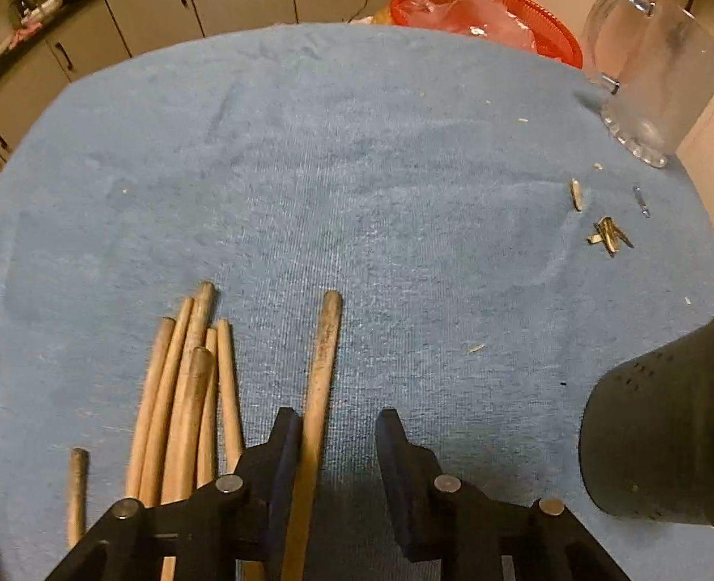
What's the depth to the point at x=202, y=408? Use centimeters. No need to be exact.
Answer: I'd say 12 cm.
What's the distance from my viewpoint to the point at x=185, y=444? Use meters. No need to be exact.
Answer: 0.11 m or so.
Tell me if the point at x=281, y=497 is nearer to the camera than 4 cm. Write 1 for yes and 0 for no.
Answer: 0
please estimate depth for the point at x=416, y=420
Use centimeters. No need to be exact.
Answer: It's 12 cm away.
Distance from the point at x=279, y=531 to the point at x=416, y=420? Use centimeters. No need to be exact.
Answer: The distance is about 7 cm.
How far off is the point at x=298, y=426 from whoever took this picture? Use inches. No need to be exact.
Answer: The camera is 4 in from the point at x=298, y=426.
